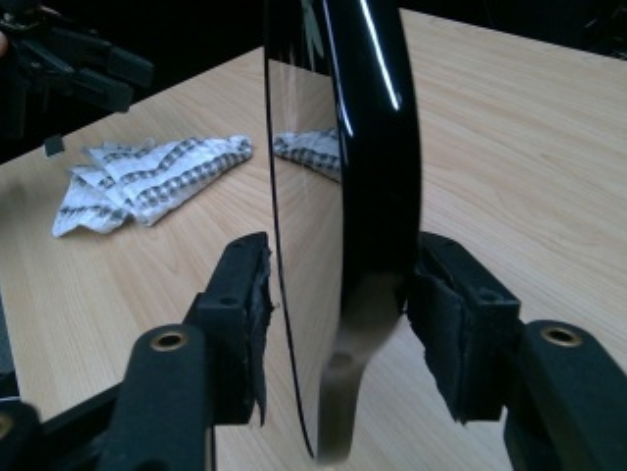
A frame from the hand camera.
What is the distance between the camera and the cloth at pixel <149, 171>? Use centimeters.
approx. 38.8 cm
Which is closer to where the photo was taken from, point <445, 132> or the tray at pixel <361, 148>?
the tray at pixel <361, 148>
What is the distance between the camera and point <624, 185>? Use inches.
approx. 12.4 in
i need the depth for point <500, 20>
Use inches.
approx. 56.1 in
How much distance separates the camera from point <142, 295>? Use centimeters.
approx. 31.2 cm
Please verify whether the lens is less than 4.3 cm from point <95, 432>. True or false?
false
